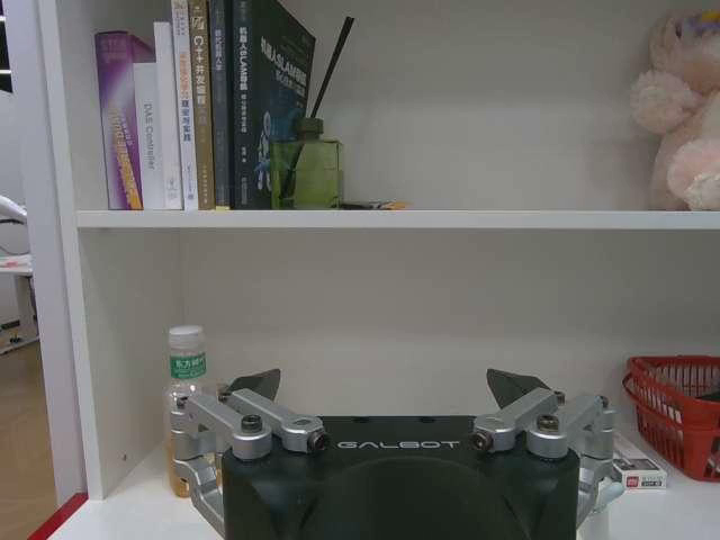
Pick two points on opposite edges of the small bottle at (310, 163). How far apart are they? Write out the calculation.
Physical size ≈ 9.4 cm
Opposite edges: (270, 163), (342, 163)
Size in the image = 342 - 270 = 72 px
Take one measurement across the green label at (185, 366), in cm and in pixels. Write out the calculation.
Physical size ≈ 4.0 cm
Opposite edges: (170, 368), (205, 365)
Size in the image = sqrt((205 - 170)^2 + (368 - 365)^2) = 35 px
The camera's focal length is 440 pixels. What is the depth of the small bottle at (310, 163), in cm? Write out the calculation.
Depth = focal length * physical size / size in the image = 440 * 9.4 / 72 = 57.4 cm
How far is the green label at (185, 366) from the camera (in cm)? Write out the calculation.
Depth = focal length * physical size / size in the image = 440 * 4.0 / 35 = 50.3 cm
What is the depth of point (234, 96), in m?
0.51
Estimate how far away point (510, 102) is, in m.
0.67
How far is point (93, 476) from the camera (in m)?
0.53
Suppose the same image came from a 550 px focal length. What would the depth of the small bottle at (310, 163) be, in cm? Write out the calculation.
Depth = focal length * physical size / size in the image = 550 * 9.4 / 72 = 71.8 cm
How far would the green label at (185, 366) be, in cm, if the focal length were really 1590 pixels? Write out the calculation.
Depth = focal length * physical size / size in the image = 1590 * 4.0 / 35 = 181.7 cm
